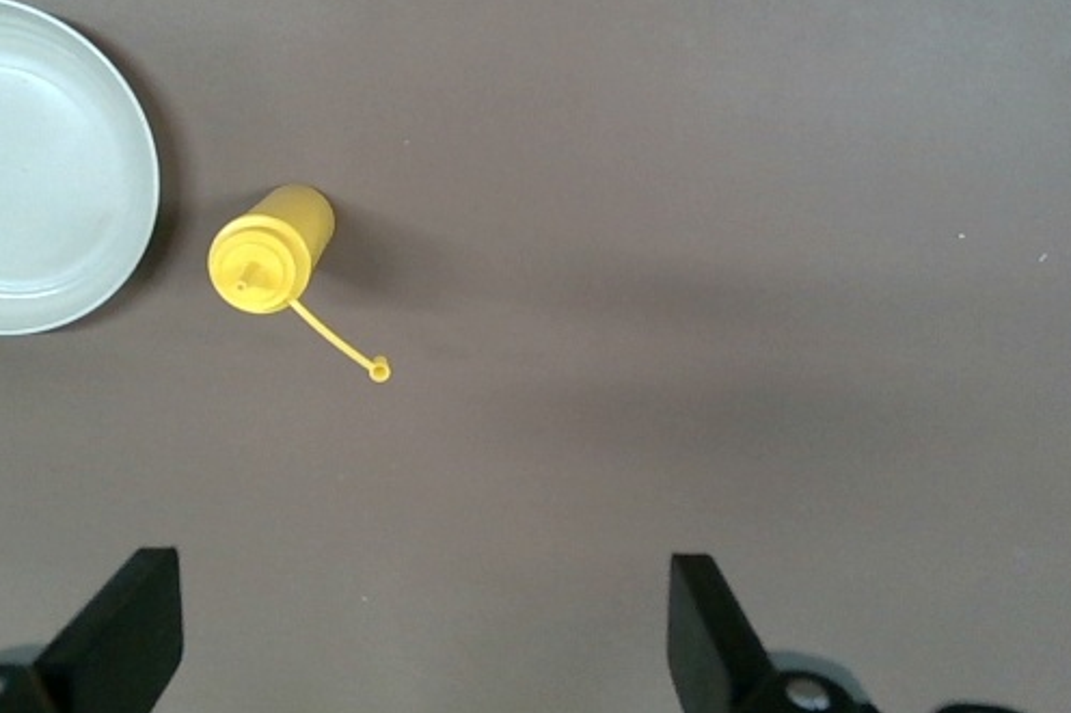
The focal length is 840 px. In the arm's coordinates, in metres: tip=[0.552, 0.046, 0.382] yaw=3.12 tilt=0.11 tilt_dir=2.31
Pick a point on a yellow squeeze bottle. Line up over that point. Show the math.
Yellow squeeze bottle: at (262, 258)
Where the gripper would land: (417, 244)
Error right in the image ≈ -0.070 m
Error up in the image ≈ 0.021 m
Image right, in the arm's axes = (cos(yaw), sin(yaw)) = (cos(3.12), sin(3.12)) = (-1.000, 0.022)
Image up, in the arm's axes = (-sin(yaw), cos(yaw)) = (-0.022, -1.000)
Move = error right · image right + error up · image up = -0.070 · (-1.000, 0.022) + 0.021 · (-0.022, -1.000) = (0.070, -0.023) m
New position = tip + move = (0.552, 0.046) + (0.070, -0.023) = (0.622, 0.023) m
Length of the move = √(0.070² + (-0.023)²) = 0.074 m
Already lined up (within 0.02 m)? 0.074 ≥ 0.02, so no
